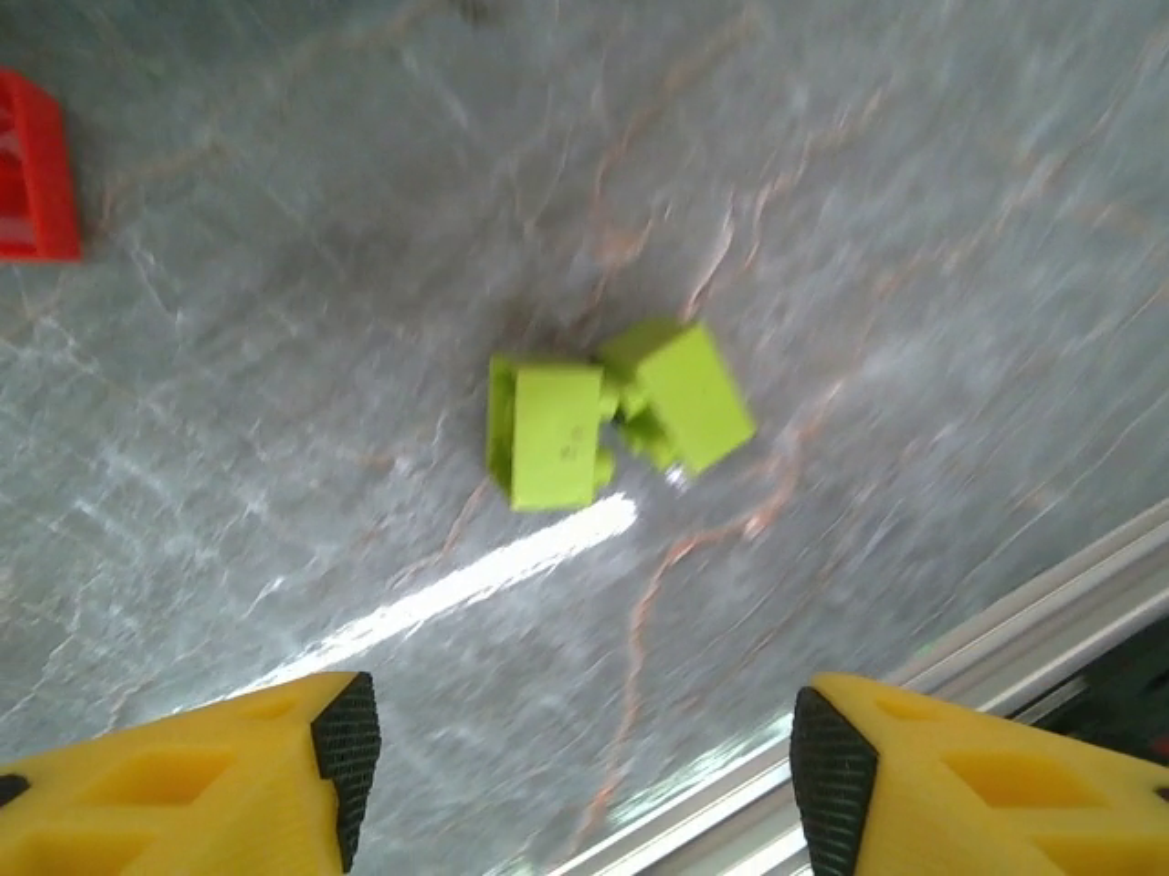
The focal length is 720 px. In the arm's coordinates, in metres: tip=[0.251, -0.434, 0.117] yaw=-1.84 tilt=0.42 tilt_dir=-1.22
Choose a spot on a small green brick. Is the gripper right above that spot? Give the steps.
Small green brick: pixel (684, 411)
Where the gripper would land: (454, 499)
Error right in the picture ~ 0.048 m
Error up in the picture ~ 0.025 m
Picture right, in the arm's axes = (cos(yaw), sin(yaw)) = (cos(-1.84), sin(-1.84)) = (-0.266, -0.964)
Picture up, in the arm's axes = (-sin(yaw), cos(yaw)) = (0.964, -0.266)
Move = error right * picture right + error up * picture up = 0.048 * (-0.266, -0.964) + 0.025 * (0.964, -0.266) = (0.011, -0.053) m
Goal = tip + move = (0.251, -0.434) + (0.011, -0.053) = (0.262, -0.487) m
Length of the move = sqrt(0.011**2 + (-0.053)**2) = 0.054 m
Lined up (within 0.02 m)? 0.054 >= 0.02, so no
